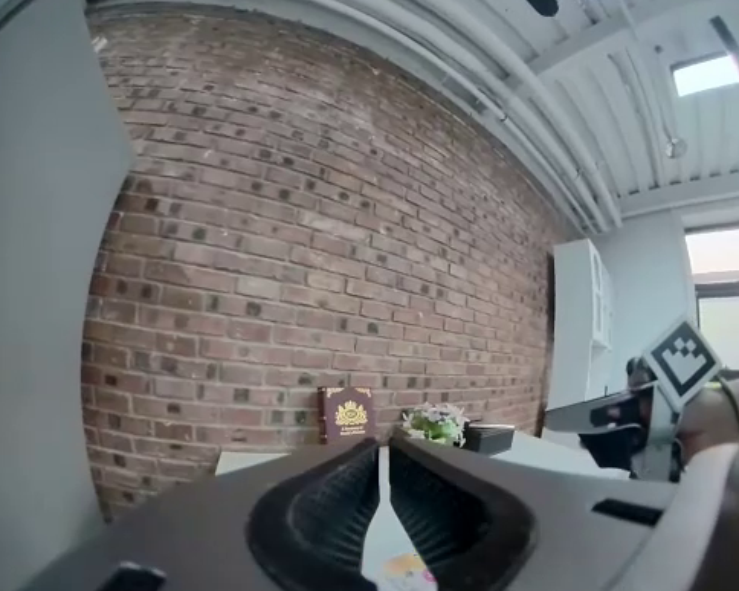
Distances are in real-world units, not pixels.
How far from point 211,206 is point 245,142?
0.797ft

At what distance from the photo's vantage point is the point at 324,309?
0.68m

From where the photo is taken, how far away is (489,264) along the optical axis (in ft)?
3.49

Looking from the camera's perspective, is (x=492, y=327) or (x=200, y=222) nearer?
(x=200, y=222)

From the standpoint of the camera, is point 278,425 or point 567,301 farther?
point 567,301

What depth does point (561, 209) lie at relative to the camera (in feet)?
5.76

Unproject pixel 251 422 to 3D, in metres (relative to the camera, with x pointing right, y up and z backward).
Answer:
(-0.332, -0.343, -0.540)

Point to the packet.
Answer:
(406, 585)

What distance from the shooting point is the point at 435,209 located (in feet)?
3.06

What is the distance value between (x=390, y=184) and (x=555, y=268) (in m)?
1.34

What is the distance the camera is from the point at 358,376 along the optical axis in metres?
0.70

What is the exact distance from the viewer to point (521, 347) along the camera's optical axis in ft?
3.75

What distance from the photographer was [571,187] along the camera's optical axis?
1515mm

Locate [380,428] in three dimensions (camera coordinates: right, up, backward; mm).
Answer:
(37, -455, -707)

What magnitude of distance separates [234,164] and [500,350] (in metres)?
1.34

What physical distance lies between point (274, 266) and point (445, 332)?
2.185ft

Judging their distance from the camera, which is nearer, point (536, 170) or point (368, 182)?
point (368, 182)

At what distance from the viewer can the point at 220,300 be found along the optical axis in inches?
21.79
